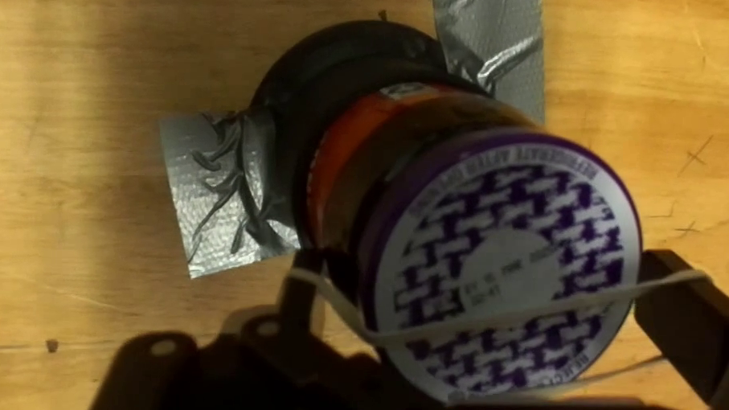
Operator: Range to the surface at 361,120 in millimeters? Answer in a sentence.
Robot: The depth of the surface at 361,120 is 169 mm.
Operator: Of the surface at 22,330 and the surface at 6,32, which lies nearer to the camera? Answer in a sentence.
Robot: When the surface at 22,330 and the surface at 6,32 are compared by distance to the camera, the closer is the surface at 6,32.
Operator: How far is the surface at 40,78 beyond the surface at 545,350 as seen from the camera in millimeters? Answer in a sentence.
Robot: Relative to the surface at 545,350, the surface at 40,78 is further back by 74 mm.
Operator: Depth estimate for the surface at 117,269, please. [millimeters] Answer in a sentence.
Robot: In this image, the depth of the surface at 117,269 is roughly 248 mm.
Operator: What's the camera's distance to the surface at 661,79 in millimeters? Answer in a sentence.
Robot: As far as I can tell, the surface at 661,79 is 275 mm from the camera.
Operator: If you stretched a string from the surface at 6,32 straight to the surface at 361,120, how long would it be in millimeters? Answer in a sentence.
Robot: Taking depth into account, the surface at 6,32 and the surface at 361,120 are 140 mm apart.
